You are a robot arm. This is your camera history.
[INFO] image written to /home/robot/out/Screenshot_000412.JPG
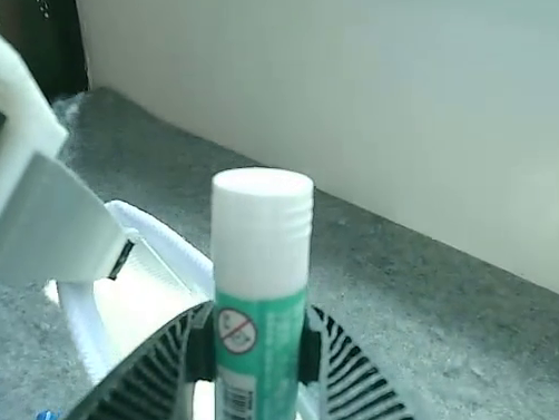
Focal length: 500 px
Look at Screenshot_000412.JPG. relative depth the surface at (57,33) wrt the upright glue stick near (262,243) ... 55.7 cm
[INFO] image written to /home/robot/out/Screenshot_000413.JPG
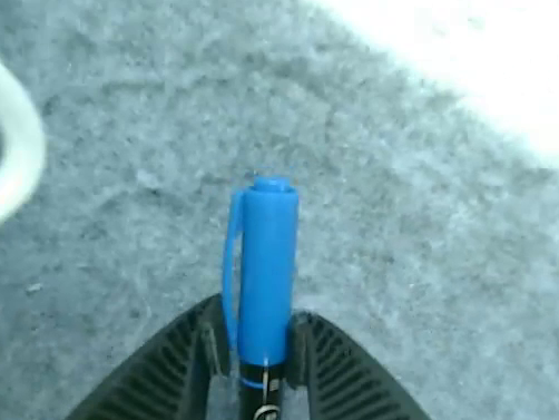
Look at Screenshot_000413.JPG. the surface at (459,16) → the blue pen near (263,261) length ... 7.8 cm
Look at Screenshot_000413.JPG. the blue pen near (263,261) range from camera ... 11.8 cm
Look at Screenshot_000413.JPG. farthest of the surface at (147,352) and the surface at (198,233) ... the surface at (198,233)
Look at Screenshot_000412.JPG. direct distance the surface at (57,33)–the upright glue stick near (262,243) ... 66.8 cm
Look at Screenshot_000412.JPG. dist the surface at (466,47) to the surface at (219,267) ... 34.1 cm
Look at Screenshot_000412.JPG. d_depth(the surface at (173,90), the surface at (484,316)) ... 21.8 cm
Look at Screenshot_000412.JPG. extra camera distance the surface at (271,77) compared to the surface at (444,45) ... 11.9 cm
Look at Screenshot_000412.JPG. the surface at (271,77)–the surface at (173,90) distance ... 15.5 cm
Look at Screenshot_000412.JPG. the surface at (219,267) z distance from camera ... 11.1 cm
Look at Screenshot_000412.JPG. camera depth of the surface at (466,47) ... 38.3 cm
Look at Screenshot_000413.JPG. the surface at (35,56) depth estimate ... 13.2 cm
